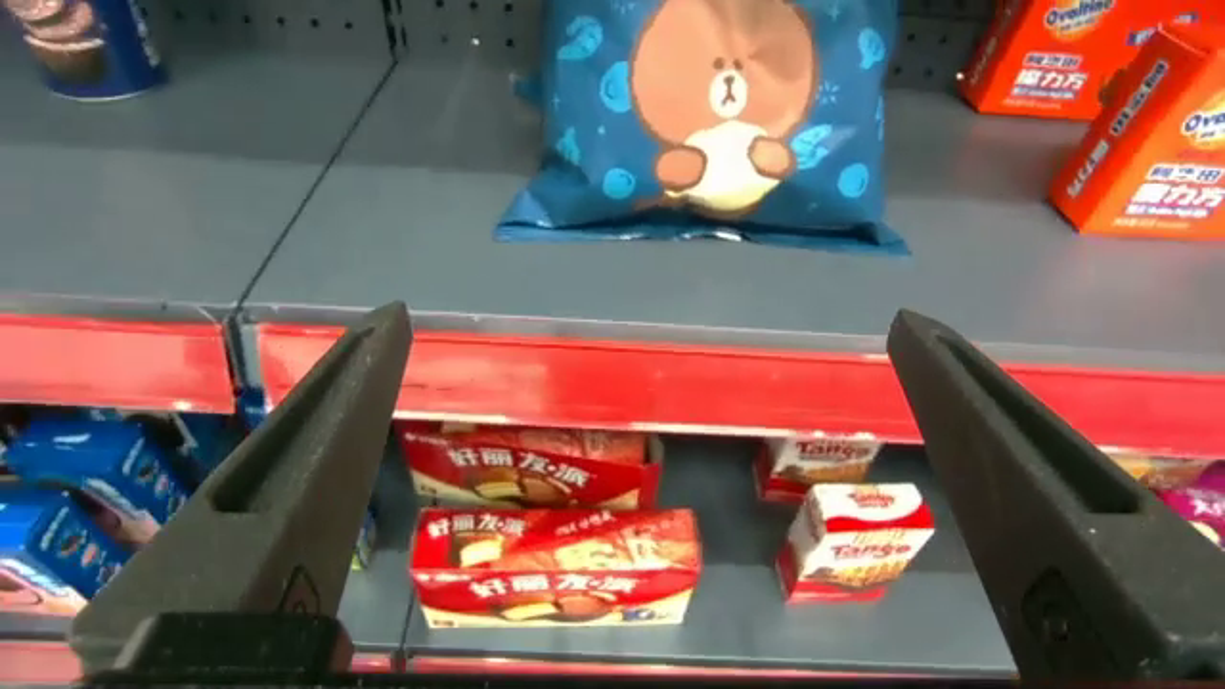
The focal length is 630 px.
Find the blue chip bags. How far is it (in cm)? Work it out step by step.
Position in the image: (699, 96)
Edge pixels: (544, 127), (883, 127)
Size in pixels = 883 - 544 = 339 px
Physical size ≈ 18.4 cm
Distance = focal length × physical size / size in pixels = 630 × 18.4 / 339 = 34.2 cm
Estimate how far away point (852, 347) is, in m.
0.295
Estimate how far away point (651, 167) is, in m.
0.323
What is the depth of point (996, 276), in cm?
33.7
